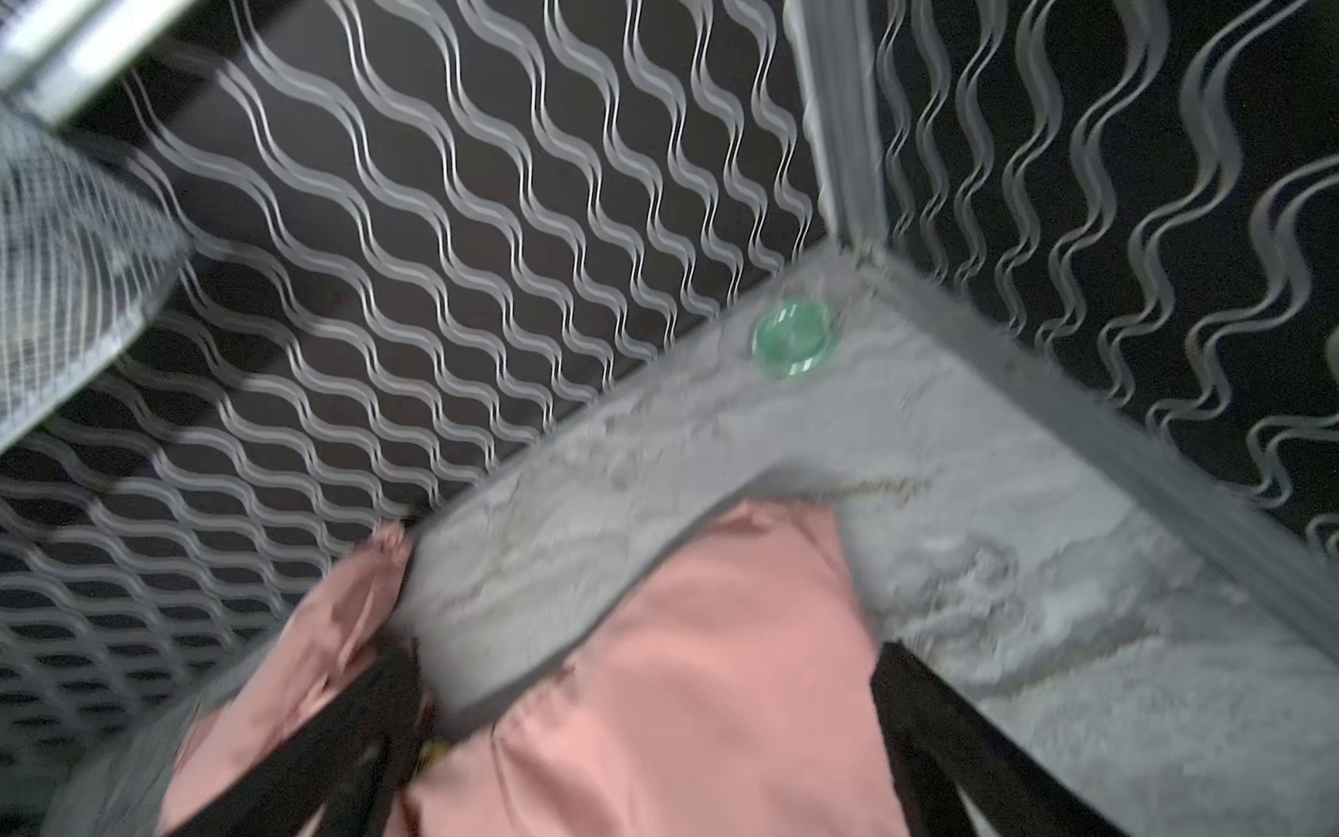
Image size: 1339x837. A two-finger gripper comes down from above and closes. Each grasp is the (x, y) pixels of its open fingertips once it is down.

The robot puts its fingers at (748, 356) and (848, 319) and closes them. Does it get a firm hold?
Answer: Yes

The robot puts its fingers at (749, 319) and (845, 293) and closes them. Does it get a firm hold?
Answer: No

